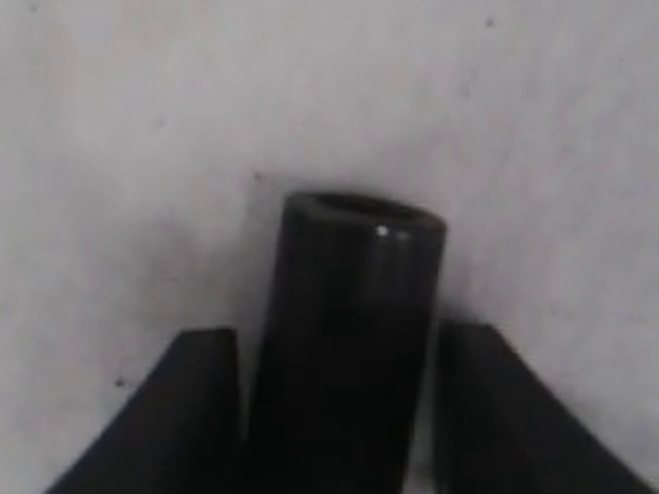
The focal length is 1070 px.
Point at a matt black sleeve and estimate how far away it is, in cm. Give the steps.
Position in the image: (347, 360)
Edges: (259, 354), (421, 383)
Size in pixels = √((421 − 259)² + (383 − 354)²) = 165 px
Physical size ≈ 1.7 cm
Distance from the camera = focal length × physical size ÷ size in pixels = 1070 × 1.7 ÷ 165 = 11.0 cm
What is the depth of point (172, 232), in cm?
12.7
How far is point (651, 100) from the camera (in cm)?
12.4
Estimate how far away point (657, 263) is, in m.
0.12
